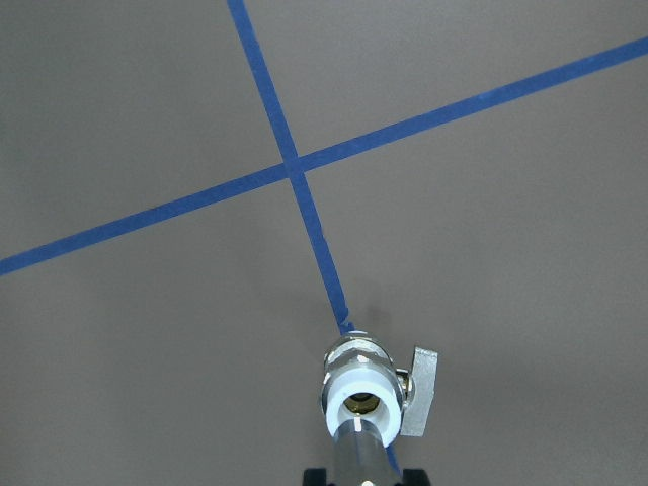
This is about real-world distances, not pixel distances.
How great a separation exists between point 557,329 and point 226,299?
0.708ft

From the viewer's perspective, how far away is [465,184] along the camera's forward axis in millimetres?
300

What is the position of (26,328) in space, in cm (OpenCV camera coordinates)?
(-20.4, 5.9, 32.3)

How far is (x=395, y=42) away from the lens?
0.298 m

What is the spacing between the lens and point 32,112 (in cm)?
31.6

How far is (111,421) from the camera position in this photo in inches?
12.67

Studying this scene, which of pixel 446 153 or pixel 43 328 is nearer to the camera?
pixel 446 153

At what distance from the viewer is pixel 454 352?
305 millimetres

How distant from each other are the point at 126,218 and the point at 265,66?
0.448 ft

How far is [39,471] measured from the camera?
32.7 centimetres

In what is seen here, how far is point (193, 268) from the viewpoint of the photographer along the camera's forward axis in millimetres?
313

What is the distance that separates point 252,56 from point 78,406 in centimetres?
26.5

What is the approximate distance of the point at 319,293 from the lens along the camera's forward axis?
0.309 m

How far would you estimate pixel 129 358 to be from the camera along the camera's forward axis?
319mm

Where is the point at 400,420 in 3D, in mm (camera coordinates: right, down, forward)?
(36, 82, 216)

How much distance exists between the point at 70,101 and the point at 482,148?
0.273 meters

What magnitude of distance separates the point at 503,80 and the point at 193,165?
0.206 meters

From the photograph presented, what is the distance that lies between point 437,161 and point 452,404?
0.158 metres

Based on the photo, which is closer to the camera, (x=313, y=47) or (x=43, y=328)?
(x=313, y=47)

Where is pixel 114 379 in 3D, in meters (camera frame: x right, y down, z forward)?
(-0.142, 0.093, 0.320)
